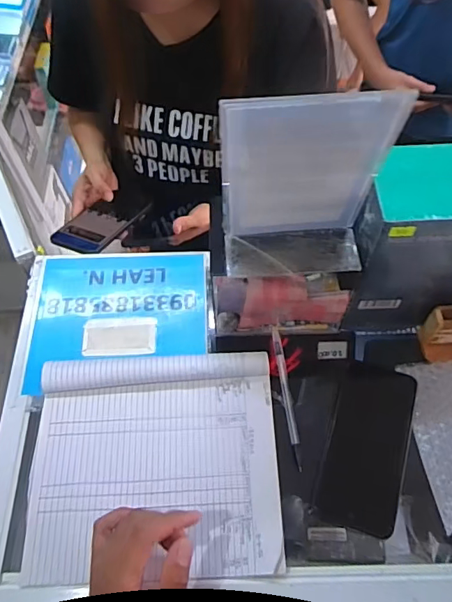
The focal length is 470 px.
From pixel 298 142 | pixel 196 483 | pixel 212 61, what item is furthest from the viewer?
pixel 212 61

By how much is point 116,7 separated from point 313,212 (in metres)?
0.41

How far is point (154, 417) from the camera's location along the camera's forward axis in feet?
1.67

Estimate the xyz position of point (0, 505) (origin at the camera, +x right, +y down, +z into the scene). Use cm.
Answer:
(-22.0, 20.0, 46.0)

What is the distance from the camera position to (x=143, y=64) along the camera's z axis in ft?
2.17

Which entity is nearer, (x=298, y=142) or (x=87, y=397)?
(x=298, y=142)

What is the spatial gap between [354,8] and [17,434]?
3.634 ft

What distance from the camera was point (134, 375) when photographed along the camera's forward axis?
51.9cm

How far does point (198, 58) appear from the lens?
652mm

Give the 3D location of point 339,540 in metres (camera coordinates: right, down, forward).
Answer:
(0.152, 0.321, 0.630)

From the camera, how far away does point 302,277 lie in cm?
49.9

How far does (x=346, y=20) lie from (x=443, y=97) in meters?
0.28

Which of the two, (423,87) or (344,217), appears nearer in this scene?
(344,217)

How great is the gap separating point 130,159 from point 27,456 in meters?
0.49

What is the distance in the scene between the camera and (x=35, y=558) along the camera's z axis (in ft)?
1.44

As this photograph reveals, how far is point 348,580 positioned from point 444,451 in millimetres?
158

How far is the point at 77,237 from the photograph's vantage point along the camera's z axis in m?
0.66

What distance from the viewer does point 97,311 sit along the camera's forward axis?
57.7 cm

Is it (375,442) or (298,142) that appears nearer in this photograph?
(298,142)

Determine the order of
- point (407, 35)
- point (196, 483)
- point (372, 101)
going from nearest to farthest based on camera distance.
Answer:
point (372, 101) → point (196, 483) → point (407, 35)

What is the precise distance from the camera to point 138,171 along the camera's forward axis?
779mm

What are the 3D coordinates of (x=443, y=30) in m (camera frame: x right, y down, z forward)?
(0.438, -0.546, 0.949)

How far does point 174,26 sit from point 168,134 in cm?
14.4
